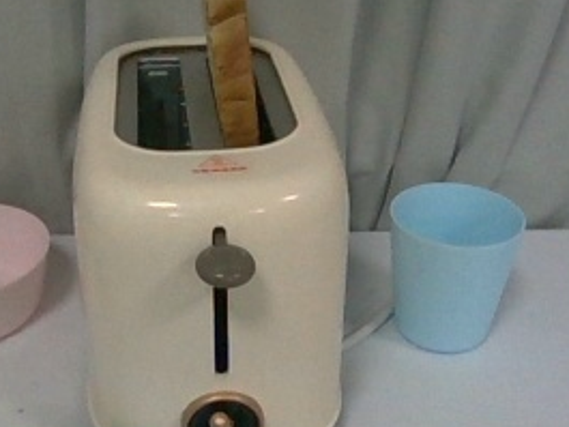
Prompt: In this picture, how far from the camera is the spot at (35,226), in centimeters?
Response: 55.9 centimeters

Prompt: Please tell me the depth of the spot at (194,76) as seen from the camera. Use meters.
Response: 0.482 meters

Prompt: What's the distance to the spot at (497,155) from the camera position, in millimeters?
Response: 605 millimeters

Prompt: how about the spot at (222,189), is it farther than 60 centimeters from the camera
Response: no

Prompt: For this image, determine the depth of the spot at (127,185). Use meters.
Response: 0.364 meters

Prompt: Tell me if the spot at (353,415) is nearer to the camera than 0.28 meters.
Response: no

